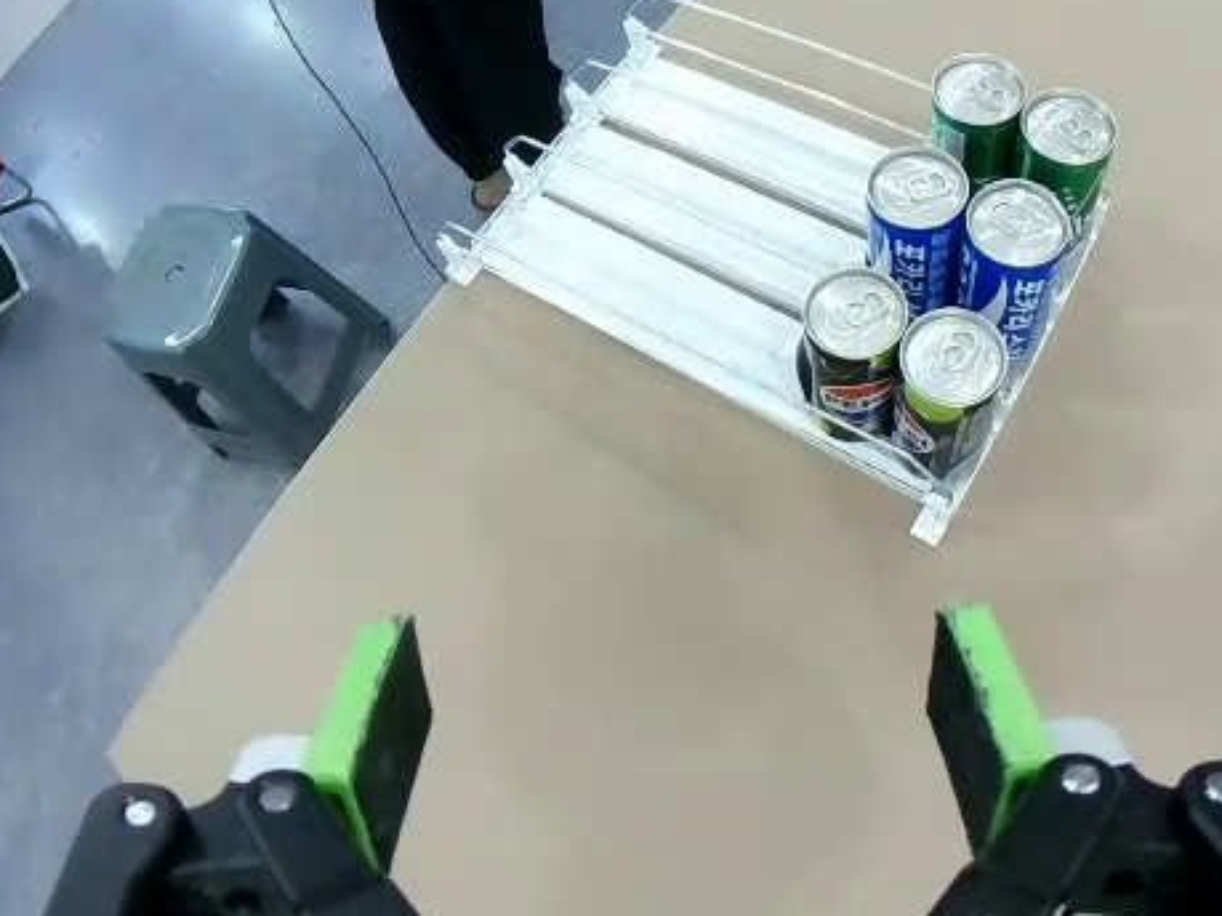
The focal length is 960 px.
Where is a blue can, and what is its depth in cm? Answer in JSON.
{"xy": [917, 190], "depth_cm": 46.8}
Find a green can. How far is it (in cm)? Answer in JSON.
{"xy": [975, 86], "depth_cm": 49.0}
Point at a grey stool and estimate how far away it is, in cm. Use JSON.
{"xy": [206, 270], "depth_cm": 134.6}
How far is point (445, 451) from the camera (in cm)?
60.4
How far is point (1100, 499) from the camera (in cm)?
51.6
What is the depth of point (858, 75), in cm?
68.5
